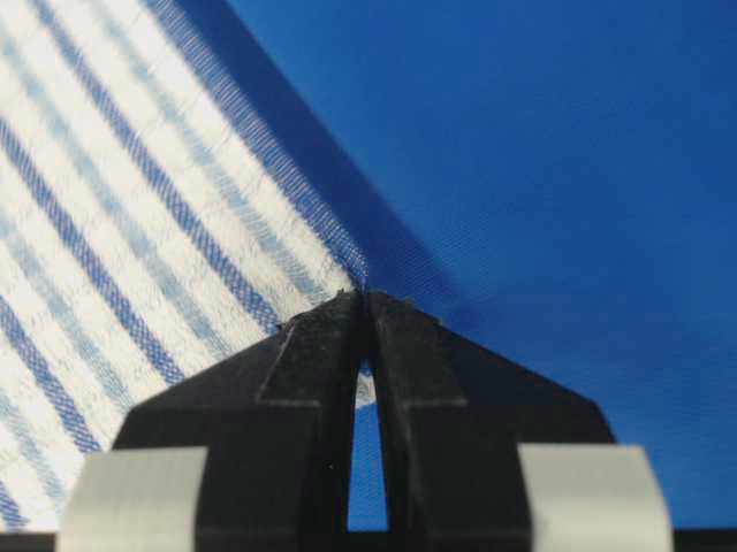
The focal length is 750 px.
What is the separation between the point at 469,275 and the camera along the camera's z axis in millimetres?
170

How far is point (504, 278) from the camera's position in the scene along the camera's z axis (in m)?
0.170

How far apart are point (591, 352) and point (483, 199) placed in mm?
42

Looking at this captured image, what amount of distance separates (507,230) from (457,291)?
0.018 meters

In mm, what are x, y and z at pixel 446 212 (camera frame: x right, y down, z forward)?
(19, -16, 172)

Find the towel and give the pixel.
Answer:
(128, 230)

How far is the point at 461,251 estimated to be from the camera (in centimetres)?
17.1

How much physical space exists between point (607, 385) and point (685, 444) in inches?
0.84

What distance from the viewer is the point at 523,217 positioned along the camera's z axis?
171 millimetres

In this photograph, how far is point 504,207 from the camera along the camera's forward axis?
0.562ft

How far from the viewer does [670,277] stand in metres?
0.168

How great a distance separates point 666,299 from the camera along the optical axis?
0.551 feet

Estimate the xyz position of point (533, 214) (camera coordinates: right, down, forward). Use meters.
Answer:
(0.038, -0.015, 0.171)

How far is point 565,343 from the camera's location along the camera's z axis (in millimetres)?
168
